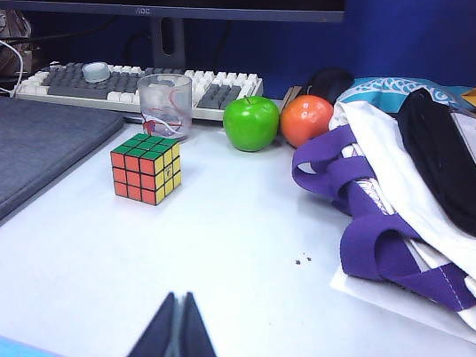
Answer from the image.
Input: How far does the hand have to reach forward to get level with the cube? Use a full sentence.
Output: The cube lies ahead of the gripper tips, along the gripper axis, by 30 centimeters.
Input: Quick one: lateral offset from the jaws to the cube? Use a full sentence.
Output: Seen from the wrist camera, the cube is offset from the fingertips by 7 centimeters to the left.
